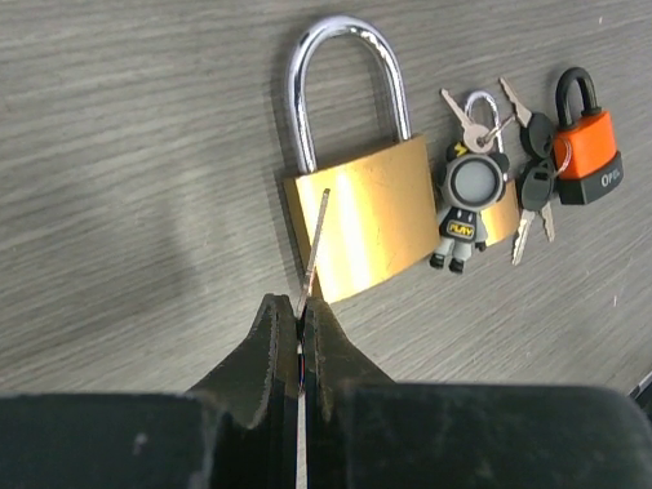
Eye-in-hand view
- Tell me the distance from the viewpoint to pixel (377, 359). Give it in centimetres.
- approx. 23.2 cm
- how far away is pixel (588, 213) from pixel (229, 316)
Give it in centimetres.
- approx. 25.5 cm
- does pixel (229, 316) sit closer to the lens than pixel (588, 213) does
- yep
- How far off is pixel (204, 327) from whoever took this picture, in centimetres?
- approx. 17.6 cm
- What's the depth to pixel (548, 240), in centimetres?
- approx. 30.5 cm
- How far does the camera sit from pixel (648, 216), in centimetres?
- approx. 38.7 cm
